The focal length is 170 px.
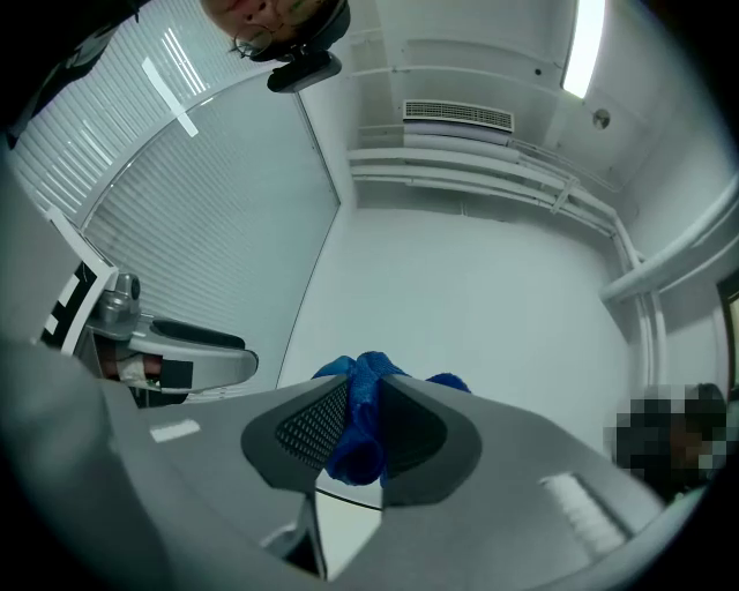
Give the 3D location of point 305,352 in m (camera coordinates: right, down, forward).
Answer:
(-0.400, 0.390, 1.017)

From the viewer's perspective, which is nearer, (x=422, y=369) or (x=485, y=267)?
(x=422, y=369)

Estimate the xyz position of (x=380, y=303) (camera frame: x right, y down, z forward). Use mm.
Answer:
(76, 92, 1232)

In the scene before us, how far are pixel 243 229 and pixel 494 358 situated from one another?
159.6 cm

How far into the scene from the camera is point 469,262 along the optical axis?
4.311 feet

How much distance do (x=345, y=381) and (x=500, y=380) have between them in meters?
1.338

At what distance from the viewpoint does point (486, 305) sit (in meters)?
1.151

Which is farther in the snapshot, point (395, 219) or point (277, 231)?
point (395, 219)

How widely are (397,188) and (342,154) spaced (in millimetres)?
791

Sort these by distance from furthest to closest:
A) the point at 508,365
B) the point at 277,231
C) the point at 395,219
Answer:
the point at 395,219 → the point at 508,365 → the point at 277,231

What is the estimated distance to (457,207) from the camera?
1.604 metres

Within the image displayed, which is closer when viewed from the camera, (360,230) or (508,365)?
(508,365)

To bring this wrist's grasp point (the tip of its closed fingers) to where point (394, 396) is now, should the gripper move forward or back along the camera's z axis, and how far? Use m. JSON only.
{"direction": "back", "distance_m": 0.021}

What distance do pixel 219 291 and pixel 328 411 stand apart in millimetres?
720

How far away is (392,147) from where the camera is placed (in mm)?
1547

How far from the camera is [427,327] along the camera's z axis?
1.136m

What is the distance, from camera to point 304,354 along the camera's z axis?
3.313 ft

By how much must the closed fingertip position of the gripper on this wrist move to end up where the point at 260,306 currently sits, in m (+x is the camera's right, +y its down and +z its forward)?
(-0.523, 0.027, 0.658)

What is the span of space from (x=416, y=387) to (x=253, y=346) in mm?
899

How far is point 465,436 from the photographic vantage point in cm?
4.2

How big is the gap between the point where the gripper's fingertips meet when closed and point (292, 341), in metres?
1.088

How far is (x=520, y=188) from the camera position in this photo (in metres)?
1.131

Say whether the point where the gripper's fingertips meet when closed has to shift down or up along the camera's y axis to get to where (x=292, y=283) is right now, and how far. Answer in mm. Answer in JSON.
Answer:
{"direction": "up", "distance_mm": 93}

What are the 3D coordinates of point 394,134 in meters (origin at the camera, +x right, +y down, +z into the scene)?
(0.253, -1.604, 1.437)

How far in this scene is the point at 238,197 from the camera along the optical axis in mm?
550

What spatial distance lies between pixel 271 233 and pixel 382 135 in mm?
1636

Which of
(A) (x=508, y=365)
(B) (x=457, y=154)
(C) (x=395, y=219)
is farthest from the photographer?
(C) (x=395, y=219)
